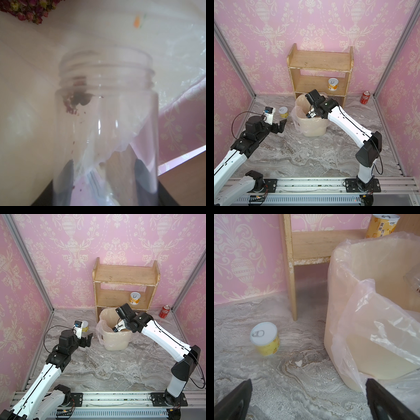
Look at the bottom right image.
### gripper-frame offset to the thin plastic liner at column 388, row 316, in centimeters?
7.3 cm right / 4.0 cm up / 3.6 cm forward

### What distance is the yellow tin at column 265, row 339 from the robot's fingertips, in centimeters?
25.9 cm

